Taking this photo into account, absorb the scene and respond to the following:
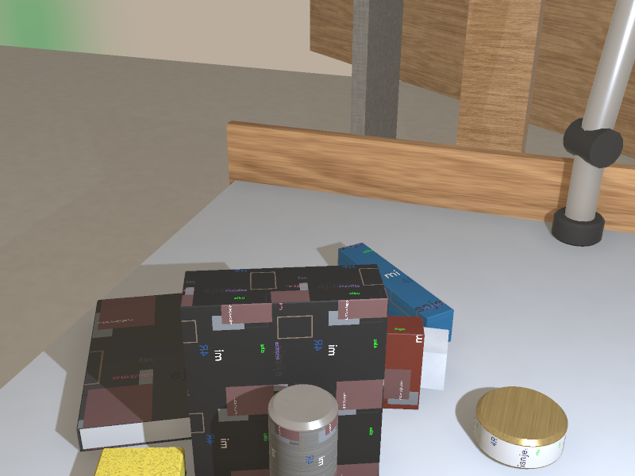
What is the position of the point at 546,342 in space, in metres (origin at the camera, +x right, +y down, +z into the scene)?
(0.266, 0.121, 0.879)

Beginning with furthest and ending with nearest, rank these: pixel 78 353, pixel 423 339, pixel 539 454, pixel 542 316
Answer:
pixel 542 316, pixel 78 353, pixel 423 339, pixel 539 454

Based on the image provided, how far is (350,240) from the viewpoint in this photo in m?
1.110

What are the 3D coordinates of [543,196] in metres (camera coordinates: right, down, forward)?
(0.346, -0.064, 1.156)

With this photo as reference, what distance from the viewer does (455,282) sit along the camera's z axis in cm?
100.3

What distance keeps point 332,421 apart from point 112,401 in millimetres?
275

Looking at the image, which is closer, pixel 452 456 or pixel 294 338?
pixel 294 338

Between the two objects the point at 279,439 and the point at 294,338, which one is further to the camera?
the point at 294,338

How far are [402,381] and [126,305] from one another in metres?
0.346

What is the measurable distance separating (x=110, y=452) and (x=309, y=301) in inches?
9.32

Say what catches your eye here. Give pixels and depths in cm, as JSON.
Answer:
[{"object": "box", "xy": [279, 349], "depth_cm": 61.1}, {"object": "can", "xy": [520, 428], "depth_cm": 69.3}]

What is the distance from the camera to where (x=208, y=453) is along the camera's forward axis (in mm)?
653

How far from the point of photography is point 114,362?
791 millimetres

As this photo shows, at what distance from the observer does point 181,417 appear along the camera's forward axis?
2.345ft

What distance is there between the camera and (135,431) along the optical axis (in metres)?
0.715

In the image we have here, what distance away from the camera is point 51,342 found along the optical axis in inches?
93.87

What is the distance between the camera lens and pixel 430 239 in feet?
3.654

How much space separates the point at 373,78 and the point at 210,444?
2.014m
